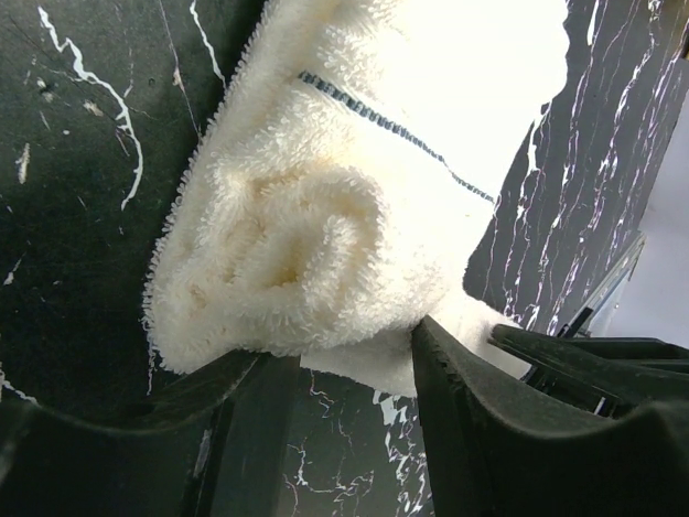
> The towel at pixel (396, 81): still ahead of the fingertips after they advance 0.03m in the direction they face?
No.
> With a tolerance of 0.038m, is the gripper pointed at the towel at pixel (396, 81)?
No.
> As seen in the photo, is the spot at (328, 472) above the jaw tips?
No.
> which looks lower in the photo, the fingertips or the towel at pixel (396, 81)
The fingertips.
